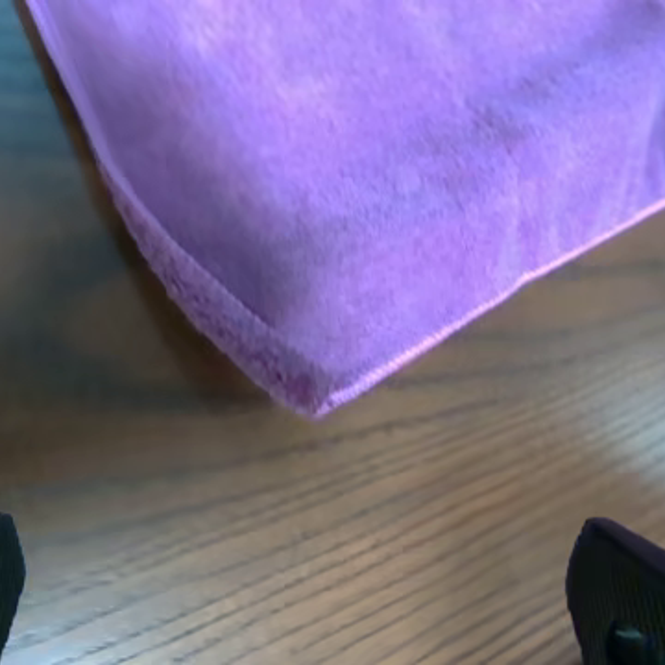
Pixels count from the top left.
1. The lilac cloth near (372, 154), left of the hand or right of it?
right
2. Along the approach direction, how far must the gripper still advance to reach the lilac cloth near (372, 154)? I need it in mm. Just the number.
137
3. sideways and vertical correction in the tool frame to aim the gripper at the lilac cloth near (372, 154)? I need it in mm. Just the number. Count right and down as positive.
(28, -38)
